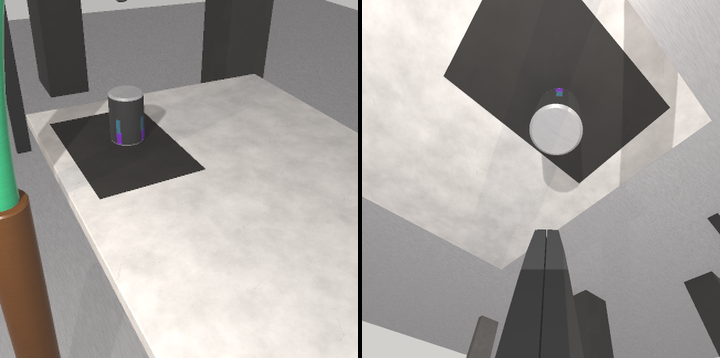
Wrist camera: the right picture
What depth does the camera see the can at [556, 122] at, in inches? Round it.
approx. 11 inches
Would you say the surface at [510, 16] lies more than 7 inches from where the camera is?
yes
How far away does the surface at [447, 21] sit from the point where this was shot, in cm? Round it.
approx. 32 centimetres
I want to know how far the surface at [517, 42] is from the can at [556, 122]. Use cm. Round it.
approx. 15 centimetres
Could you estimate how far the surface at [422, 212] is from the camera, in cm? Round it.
approx. 56 centimetres
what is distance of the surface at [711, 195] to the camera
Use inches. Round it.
approx. 57 inches
